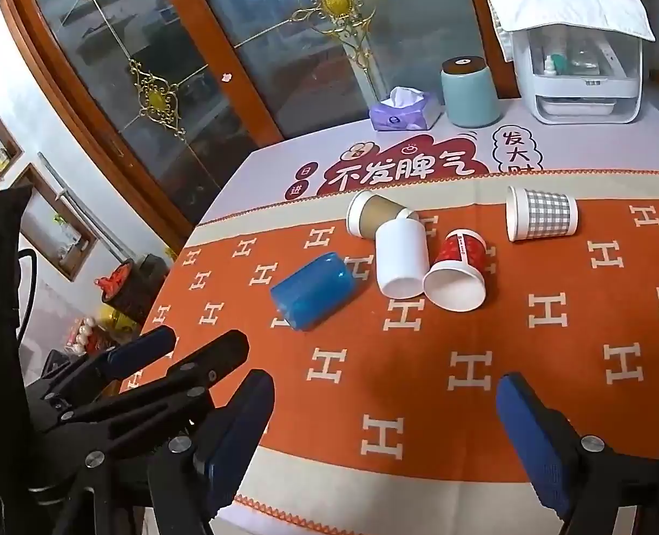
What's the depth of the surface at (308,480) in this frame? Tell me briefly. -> The surface at (308,480) is at a depth of 0.319 meters.
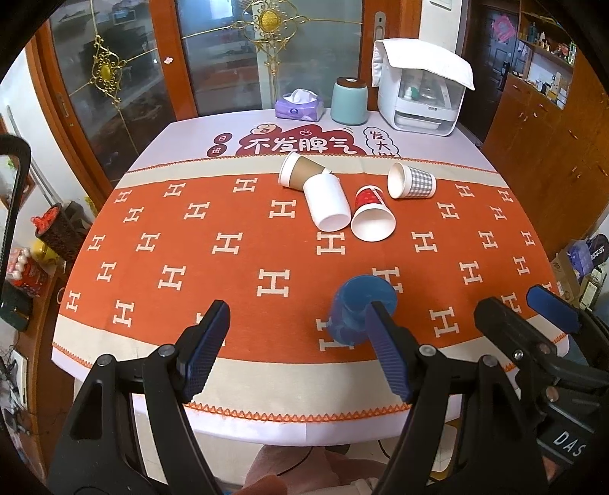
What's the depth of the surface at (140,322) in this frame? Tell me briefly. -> The surface at (140,322) is at a depth of 0.302 meters.
